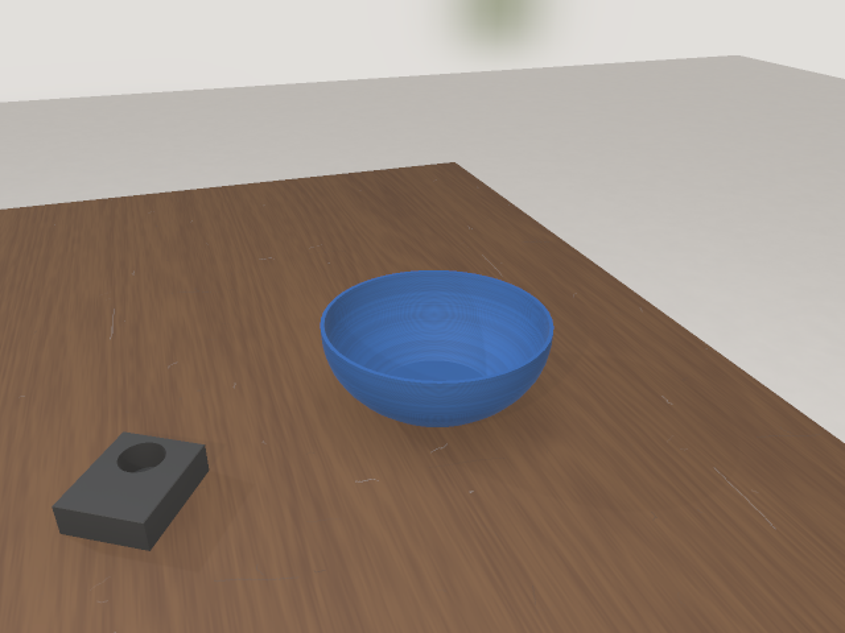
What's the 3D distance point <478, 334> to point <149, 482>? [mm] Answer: 248 millimeters
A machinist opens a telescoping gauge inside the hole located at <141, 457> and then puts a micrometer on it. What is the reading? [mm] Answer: 26 millimeters
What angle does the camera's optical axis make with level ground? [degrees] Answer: 29°
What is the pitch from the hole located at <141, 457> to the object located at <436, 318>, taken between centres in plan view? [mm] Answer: 191 millimeters
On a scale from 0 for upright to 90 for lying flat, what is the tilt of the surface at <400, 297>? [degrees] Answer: 15°
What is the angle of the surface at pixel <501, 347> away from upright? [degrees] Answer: 44°
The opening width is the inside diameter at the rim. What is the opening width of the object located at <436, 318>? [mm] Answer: 145 millimeters
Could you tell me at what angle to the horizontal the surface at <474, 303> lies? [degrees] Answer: 70°
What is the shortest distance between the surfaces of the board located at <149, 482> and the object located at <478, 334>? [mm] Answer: 86 millimeters
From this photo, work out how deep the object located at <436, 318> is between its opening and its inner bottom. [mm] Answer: 56 millimeters
